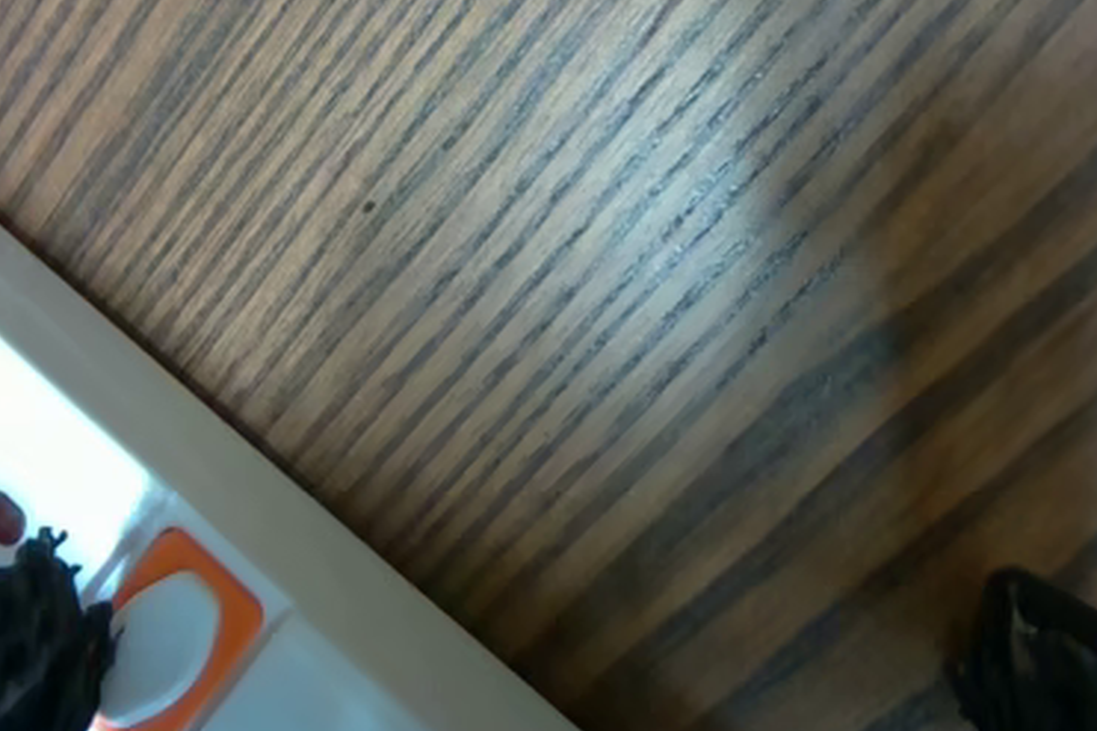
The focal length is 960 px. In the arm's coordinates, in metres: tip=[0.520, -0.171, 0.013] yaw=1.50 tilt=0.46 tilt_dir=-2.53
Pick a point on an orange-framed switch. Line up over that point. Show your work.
Orange-framed switch: at (178, 628)
Spot straight below the gripper: (591, 551)
Error right in the picture ≈ -0.042 m
Error up in the picture ≈ -0.006 m
Picture right, in the arm's axes = (cos(yaw), sin(yaw)) = (cos(1.50), sin(1.50)) = (0.071, 0.997)
Picture up, in the arm's axes = (-sin(yaw), cos(yaw)) = (-0.997, 0.071)
Move = error right × picture right + error up × picture up = -0.042 × (0.071, 0.997) + (-0.006) × (-0.997, 0.071) = (0.003, -0.042) m
Goal = tip + move = (0.520, -0.171) + (0.003, -0.042) = (0.523, -0.213) m
Length of the move = √(0.003² + (-0.042)²) = 0.042 m
Lined up to begin with (within 0.02 m)? 0.042 ≥ 0.02, so no
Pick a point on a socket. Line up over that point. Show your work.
Socket: at (320, 726)
Spot straight below the gripper: (591, 551)
Error right in the picture ≈ -0.024 m
Error up in the picture ≈ -0.015 m
Picture right, in the arm's axes = (cos(yaw), sin(yaw)) = (cos(1.50), sin(1.50)) = (0.071, 0.997)
Picture up, in the arm's axes = (-sin(yaw), cos(yaw)) = (-0.997, 0.071)
Move = error right × picture right + error up × picture up = -0.024 × (0.071, 0.997) + (-0.015) × (-0.997, 0.071) = (0.013, -0.025) m
Goal = tip + move = (0.520, -0.171) + (0.013, -0.025) = (0.533, -0.196) m
Length of the move = √(0.013² + (-0.025)²) = 0.028 m
Lined up to begin with (within 0.02 m)? 0.028 ≥ 0.02, so no
